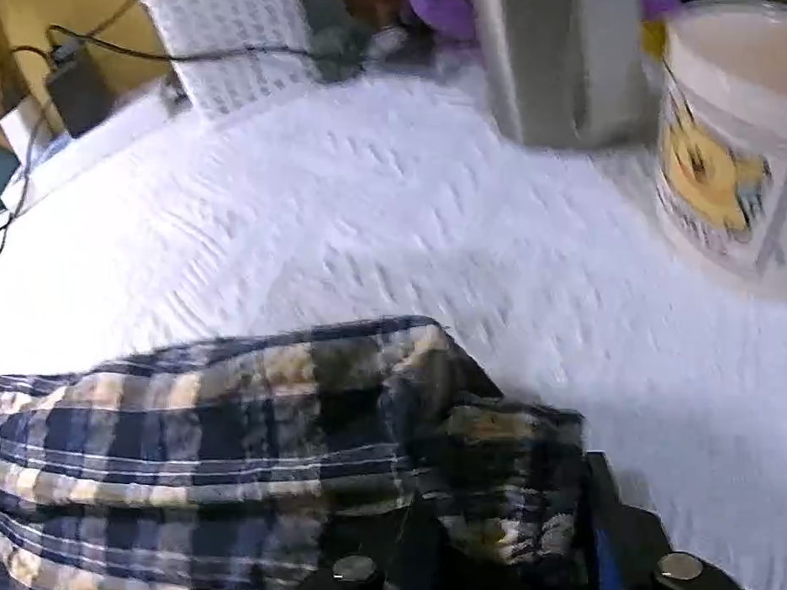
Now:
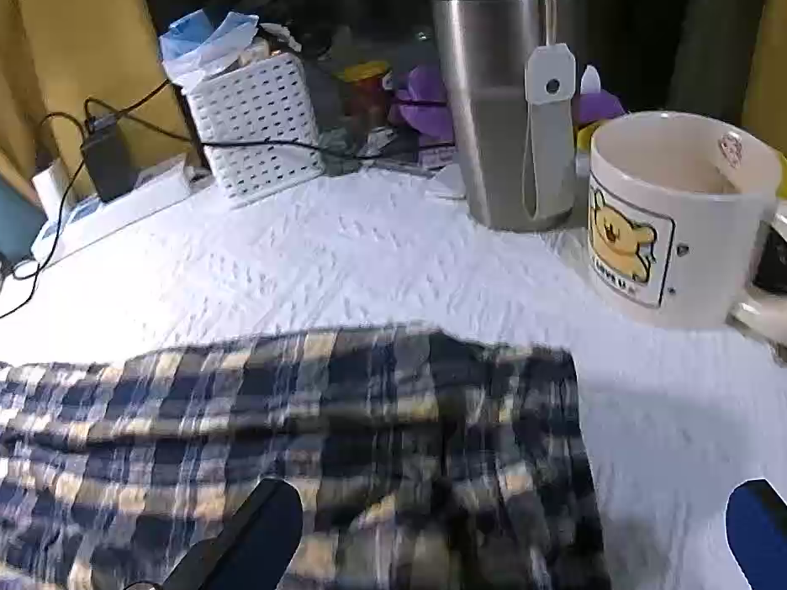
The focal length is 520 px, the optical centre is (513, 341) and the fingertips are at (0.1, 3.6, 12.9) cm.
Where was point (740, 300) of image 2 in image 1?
out of view
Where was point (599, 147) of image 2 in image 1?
[689, 44]
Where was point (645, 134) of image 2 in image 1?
[744, 32]
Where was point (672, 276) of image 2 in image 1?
[783, 230]
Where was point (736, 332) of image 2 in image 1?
out of view
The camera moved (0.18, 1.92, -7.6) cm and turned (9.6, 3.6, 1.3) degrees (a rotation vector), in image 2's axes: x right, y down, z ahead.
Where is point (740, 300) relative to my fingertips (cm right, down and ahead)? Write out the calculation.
Same point in image 1: out of view, so can't triangulate
Depth by eye ≈ 24.3 cm
Right of the camera ≈ 11.4 cm
Down from the camera ≈ -2.1 cm
From the fingertips = (right, down, depth) - fingertips = (11.4, -2.1, 24.3) - (0.1, 3.6, 12.9) = (11.3, -5.7, 11.4) cm
Would closing now pinch that exact spot? no
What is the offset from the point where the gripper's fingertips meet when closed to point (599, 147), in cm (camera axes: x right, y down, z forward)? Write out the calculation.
Same point in image 1: (689, 44)
Lens distortion: too large to triangulate
Depth by eye ≈ 24.1 cm
Right of the camera ≈ 4.3 cm
Down from the camera ≈ -9.6 cm
From the fingertips = (right, down, depth) - fingertips = (4.3, -9.6, 24.1) - (0.1, 3.6, 12.9) = (4.2, -13.2, 11.2) cm
Would closing now pinch that exact spot? no
